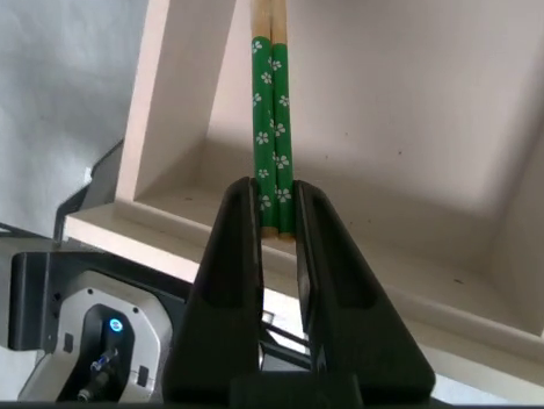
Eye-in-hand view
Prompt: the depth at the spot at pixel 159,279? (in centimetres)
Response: Approximately 29.0 cm.

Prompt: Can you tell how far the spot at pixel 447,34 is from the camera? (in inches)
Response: Approximately 14.8 in.

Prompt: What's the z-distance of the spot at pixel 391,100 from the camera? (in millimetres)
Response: Approximately 393 mm.

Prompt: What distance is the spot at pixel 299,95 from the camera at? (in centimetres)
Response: Approximately 40.8 cm.

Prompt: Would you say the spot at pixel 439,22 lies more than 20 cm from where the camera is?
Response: Yep.

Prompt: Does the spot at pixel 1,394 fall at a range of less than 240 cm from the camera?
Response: Yep.

